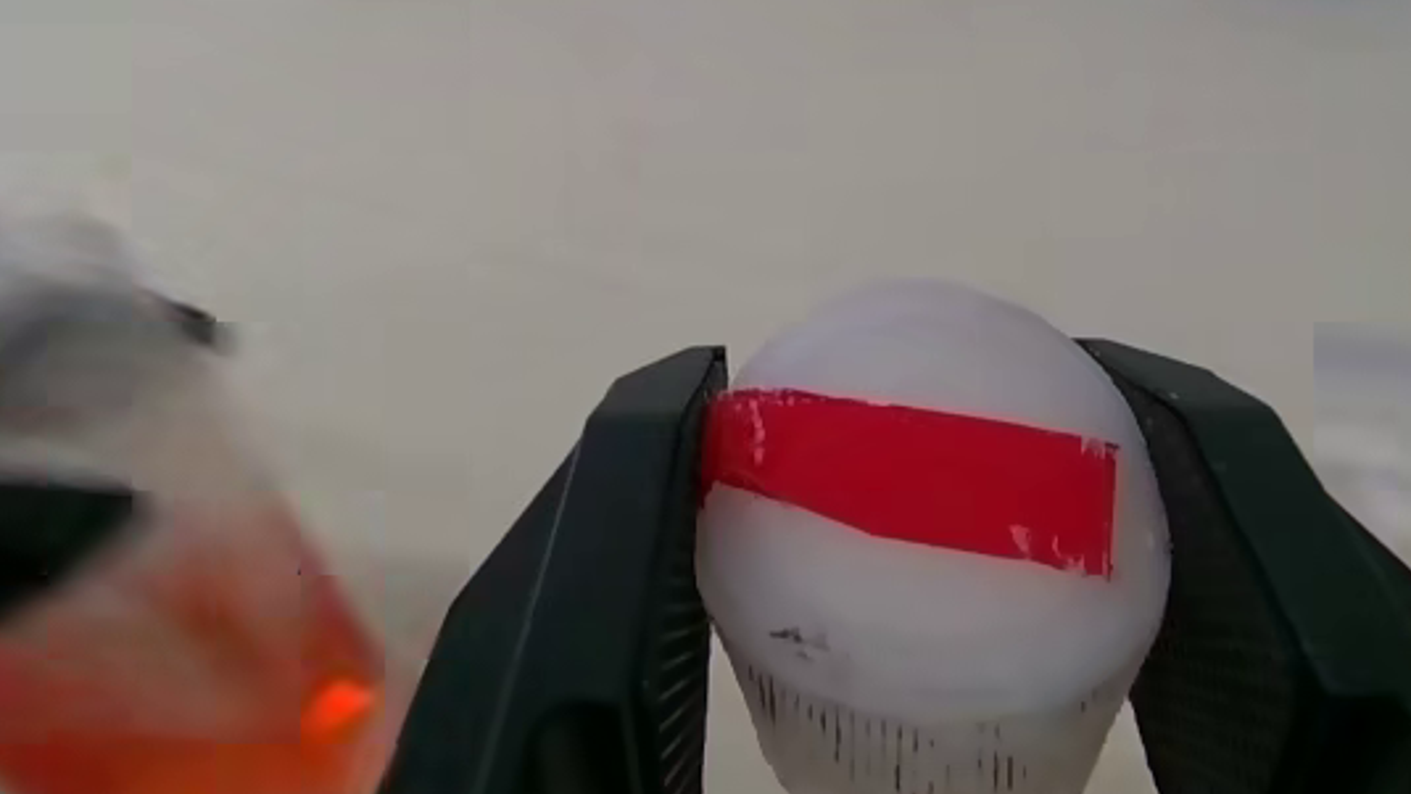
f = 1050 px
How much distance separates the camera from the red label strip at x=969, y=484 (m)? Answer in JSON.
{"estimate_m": 0.07}
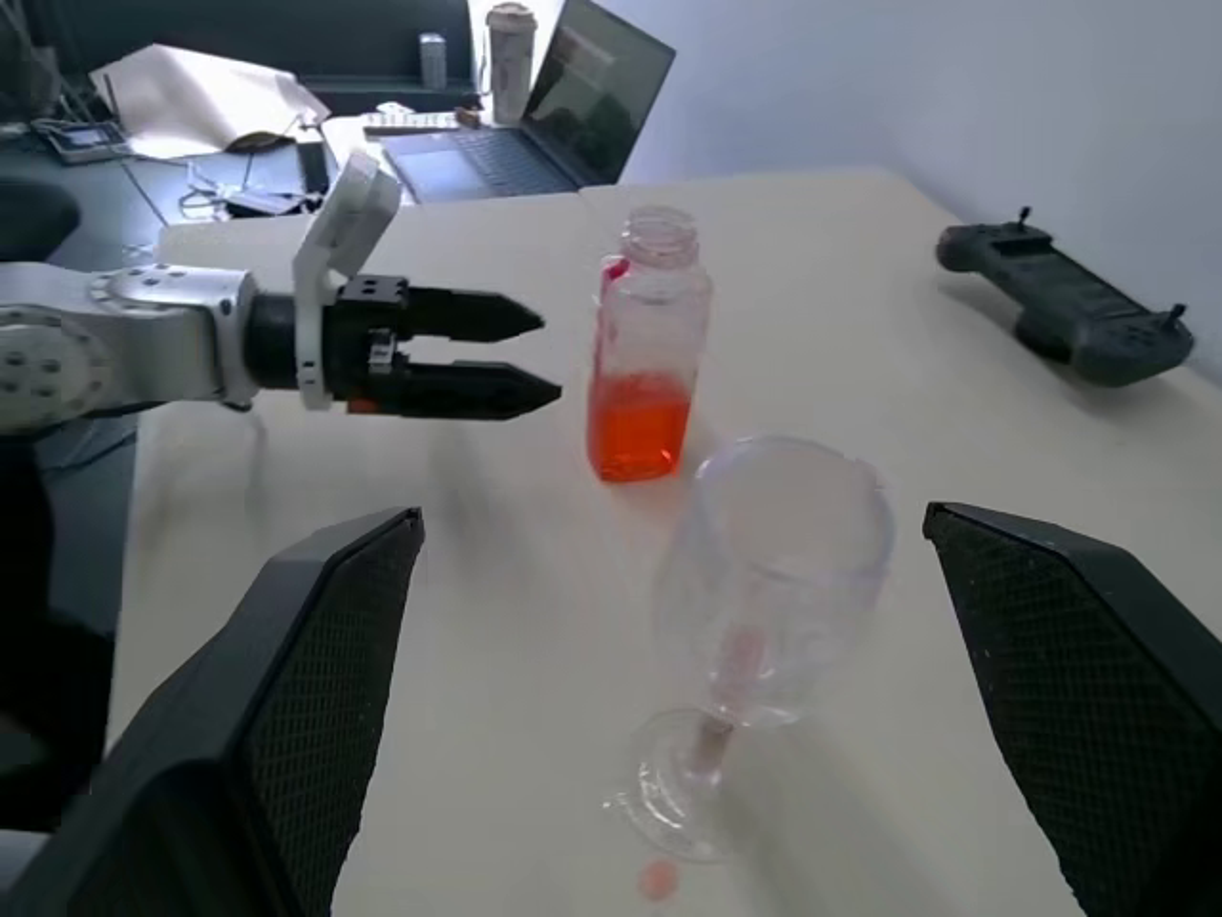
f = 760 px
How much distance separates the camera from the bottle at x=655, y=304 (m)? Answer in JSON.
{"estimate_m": 0.38}
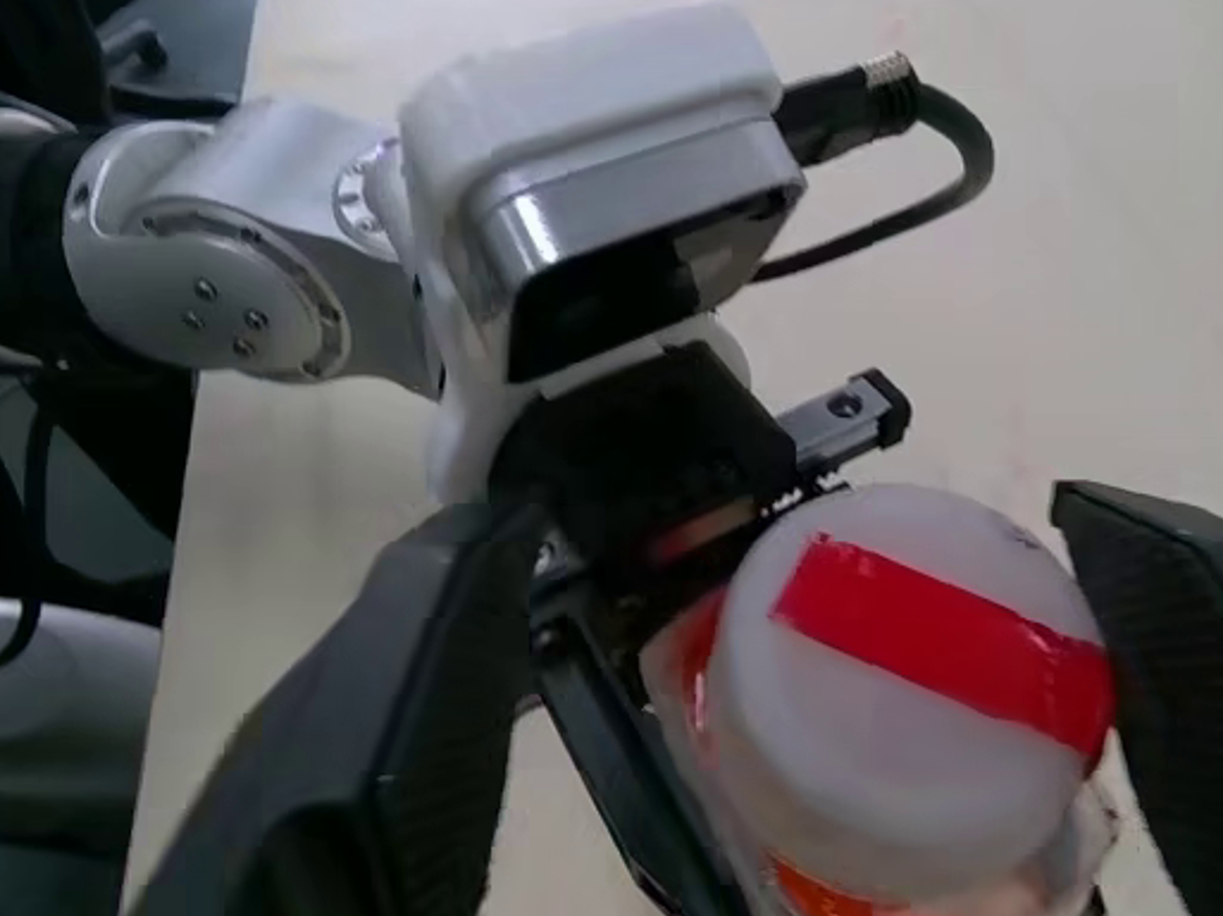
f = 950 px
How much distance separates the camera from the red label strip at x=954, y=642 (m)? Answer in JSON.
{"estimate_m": 0.09}
